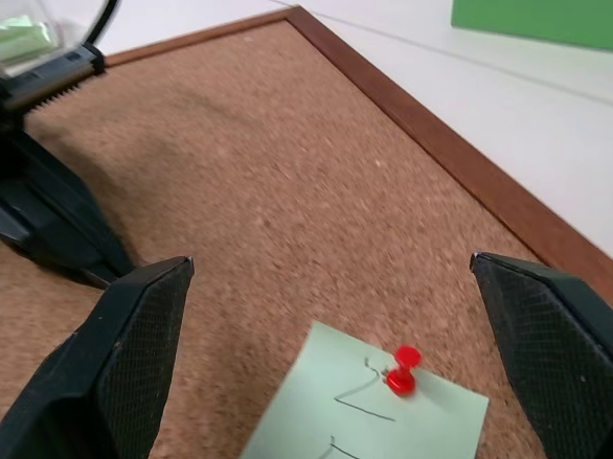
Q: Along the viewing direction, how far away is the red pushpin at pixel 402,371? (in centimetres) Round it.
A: ~11 centimetres
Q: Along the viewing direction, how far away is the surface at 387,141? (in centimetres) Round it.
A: ~19 centimetres
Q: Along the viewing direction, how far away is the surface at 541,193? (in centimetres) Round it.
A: ~16 centimetres
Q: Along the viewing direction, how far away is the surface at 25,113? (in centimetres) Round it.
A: ~15 centimetres
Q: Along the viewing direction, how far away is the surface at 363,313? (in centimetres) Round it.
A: ~13 centimetres
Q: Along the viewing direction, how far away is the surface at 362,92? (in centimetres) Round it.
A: ~22 centimetres
